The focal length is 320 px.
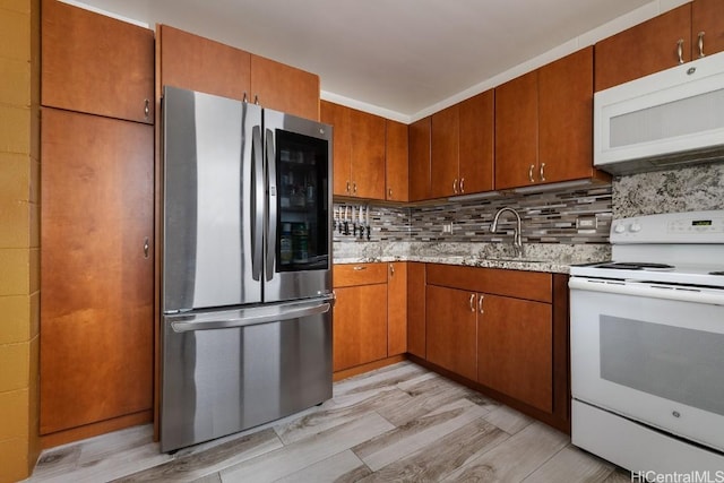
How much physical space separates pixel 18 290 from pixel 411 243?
2.94 m

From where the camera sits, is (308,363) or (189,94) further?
(308,363)

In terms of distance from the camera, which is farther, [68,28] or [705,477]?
[68,28]

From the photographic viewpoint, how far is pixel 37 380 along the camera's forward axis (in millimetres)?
1598

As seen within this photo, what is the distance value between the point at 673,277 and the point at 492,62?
1874 mm

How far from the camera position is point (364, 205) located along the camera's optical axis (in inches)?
124

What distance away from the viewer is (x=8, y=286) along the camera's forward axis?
4.58 ft

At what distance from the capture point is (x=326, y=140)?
80.8 inches

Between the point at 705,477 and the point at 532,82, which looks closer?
the point at 705,477

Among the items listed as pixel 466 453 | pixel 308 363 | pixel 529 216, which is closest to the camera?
pixel 466 453

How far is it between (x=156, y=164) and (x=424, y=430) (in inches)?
82.8

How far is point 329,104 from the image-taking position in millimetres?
2605

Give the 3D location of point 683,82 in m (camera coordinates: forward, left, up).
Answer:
(1.49, -1.48, 0.73)

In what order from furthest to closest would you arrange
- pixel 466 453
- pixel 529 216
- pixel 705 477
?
pixel 529 216 → pixel 466 453 → pixel 705 477

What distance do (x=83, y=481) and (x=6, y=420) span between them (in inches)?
16.4

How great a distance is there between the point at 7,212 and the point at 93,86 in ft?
2.54

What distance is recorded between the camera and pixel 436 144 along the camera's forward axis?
2812 millimetres

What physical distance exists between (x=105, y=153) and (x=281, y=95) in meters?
1.04

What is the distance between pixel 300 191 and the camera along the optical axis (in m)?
1.95

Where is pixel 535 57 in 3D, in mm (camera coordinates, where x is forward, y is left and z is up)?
(2348, -1257, 1335)

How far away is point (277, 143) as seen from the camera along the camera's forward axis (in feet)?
6.09

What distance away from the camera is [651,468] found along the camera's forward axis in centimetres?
138

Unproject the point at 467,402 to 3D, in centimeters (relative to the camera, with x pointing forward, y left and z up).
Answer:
(215, -70, -107)
